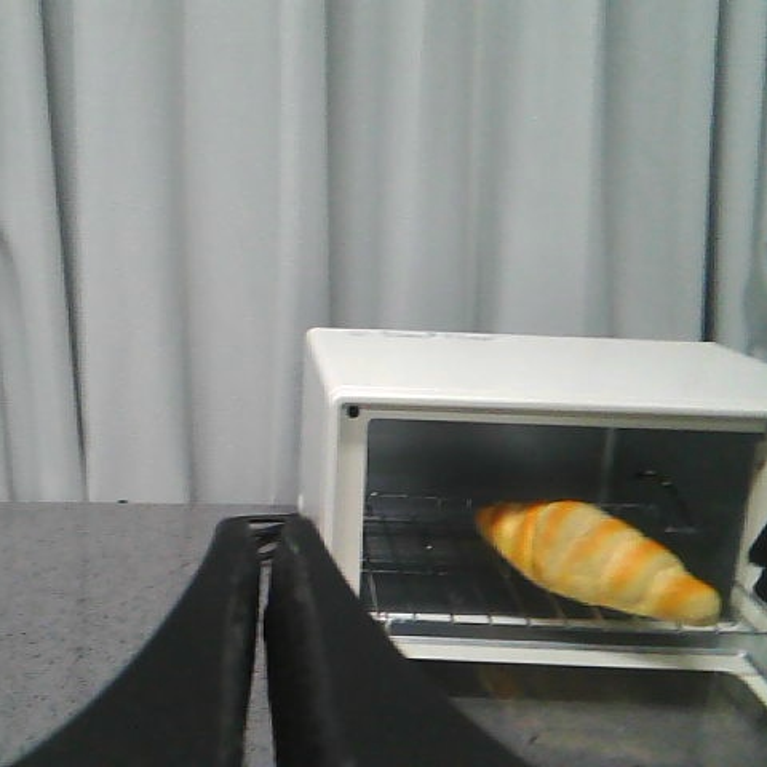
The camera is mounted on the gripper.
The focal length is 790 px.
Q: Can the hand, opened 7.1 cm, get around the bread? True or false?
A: true
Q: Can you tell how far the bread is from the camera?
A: about 49.7 cm
